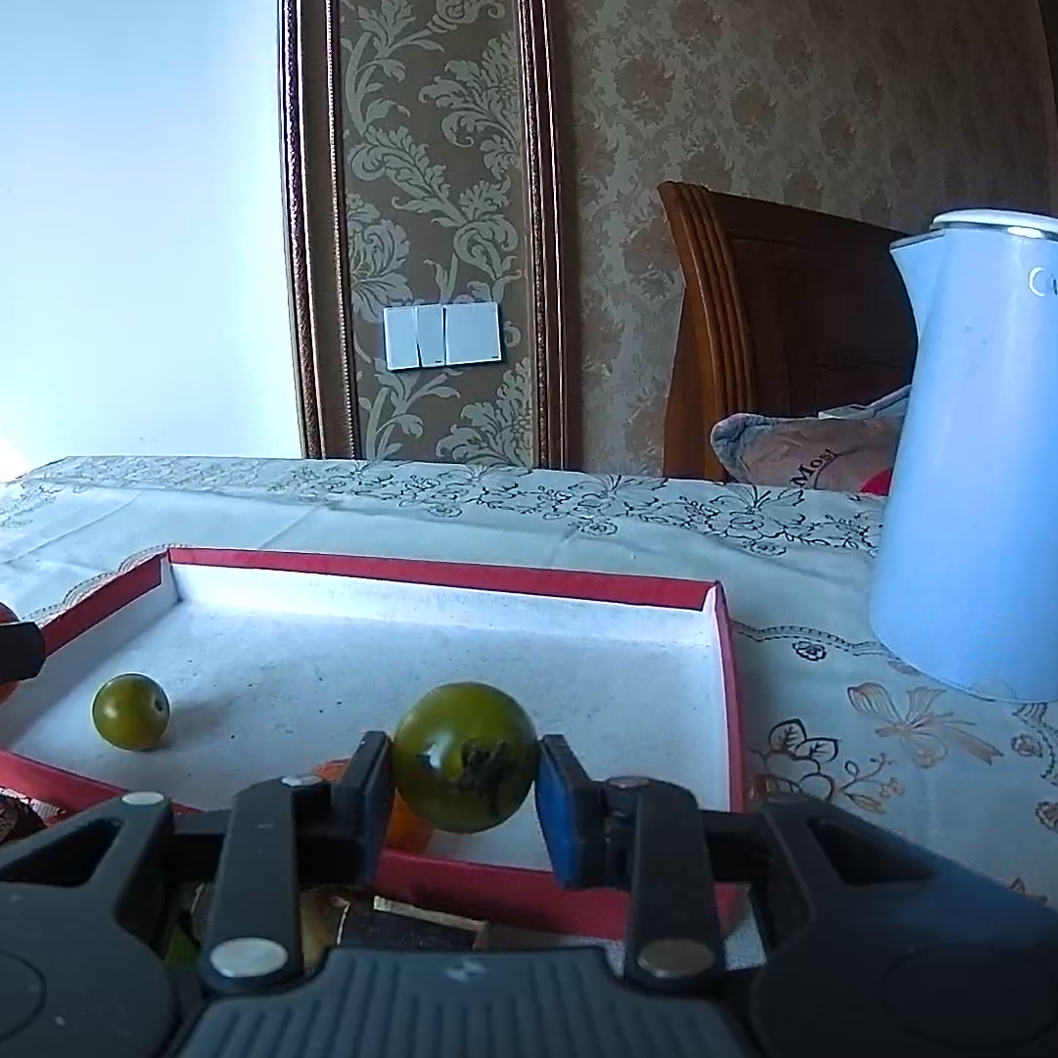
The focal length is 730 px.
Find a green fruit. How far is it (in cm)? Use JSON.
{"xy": [465, 771], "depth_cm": 13.0}
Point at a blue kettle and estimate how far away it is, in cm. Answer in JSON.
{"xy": [1015, 460], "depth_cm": 26.5}
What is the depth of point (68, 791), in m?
0.236
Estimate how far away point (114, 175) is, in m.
0.822
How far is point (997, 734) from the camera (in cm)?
25.9
